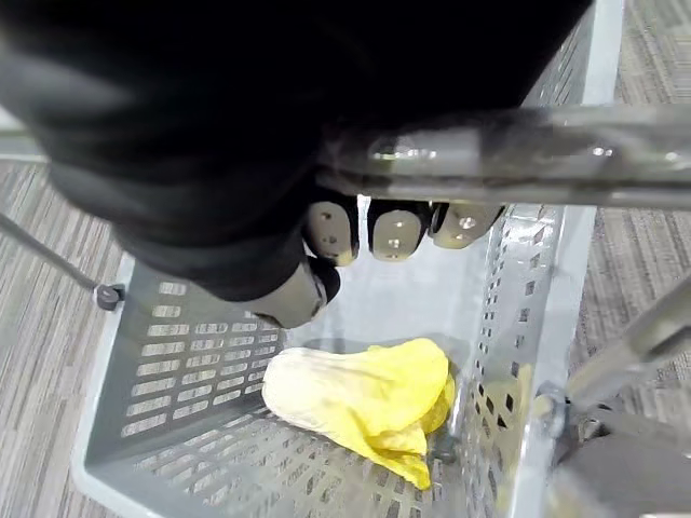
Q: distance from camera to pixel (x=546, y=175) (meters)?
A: 0.052 m
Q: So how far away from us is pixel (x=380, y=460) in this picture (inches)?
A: 10.5 in
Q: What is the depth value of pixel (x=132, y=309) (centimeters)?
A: 24.1 cm
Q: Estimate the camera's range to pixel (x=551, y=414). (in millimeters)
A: 122 mm
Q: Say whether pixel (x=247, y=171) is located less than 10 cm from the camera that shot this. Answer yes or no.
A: yes
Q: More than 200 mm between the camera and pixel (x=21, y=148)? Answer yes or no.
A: no
